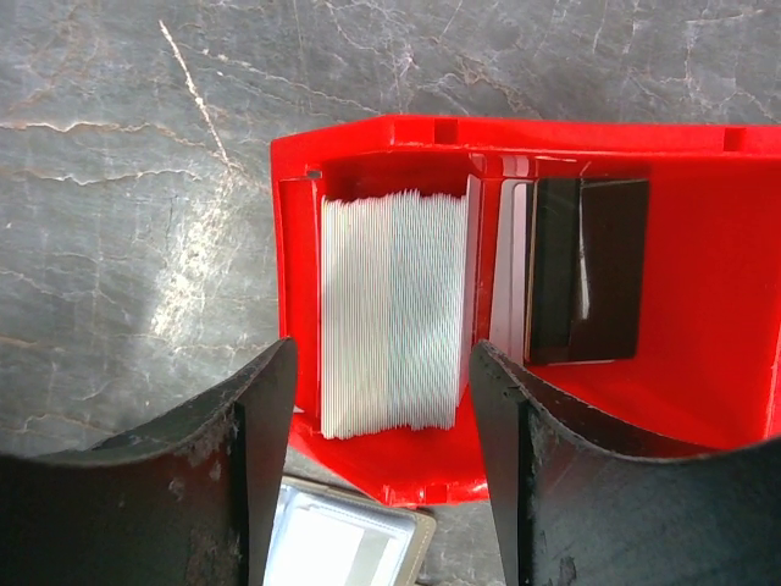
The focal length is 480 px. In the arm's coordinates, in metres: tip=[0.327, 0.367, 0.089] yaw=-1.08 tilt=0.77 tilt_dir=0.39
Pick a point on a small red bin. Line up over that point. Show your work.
Small red bin: at (698, 383)
Going straight down, the gripper lands at: (377, 339)
Offset right in the image ≈ 0.137 m
Offset up in the image ≈ -0.027 m
Image right, in the arm's axes = (cos(yaw), sin(yaw)) = (cos(-1.08), sin(-1.08)) = (0.471, -0.882)
Image up, in the arm's axes = (-sin(yaw), cos(yaw)) = (0.882, 0.471)
Move = offset right × image right + offset up × image up = 0.137 × (0.471, -0.882) + (-0.027) × (0.882, 0.471) = (0.041, -0.134) m
Target = tip + move = (0.327, 0.367) + (0.041, -0.134) = (0.368, 0.233) m
Distance to move = √(0.041² + (-0.134)²) = 0.140 m
Already lined up (within 0.02 m)? 0.140 ≥ 0.02, so no
